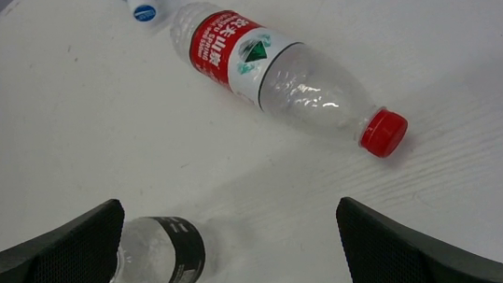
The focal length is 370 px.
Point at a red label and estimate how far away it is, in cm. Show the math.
Position in the image: (216, 36)
Endpoints: (205, 74), (235, 13)
Apparent size = √((235 − 205)² + (74 − 13)²) = 68 px
Physical size ≈ 5.9 cm
Distance = focal length × physical size ÷ apparent size = 370 × 5.9 ÷ 68 = 32.1 cm
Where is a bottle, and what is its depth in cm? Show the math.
Position in the image: (272, 70)
Endpoints: (270, 114), (305, 44)
Apparent size = √((305 − 270)² + (114 − 44)²) = 78 px
Physical size ≈ 6.0 cm
Distance = focal length × physical size ÷ apparent size = 370 × 6.0 ÷ 78 = 28.5 cm
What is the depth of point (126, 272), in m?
0.250
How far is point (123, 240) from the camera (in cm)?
25.8
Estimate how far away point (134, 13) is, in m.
0.401
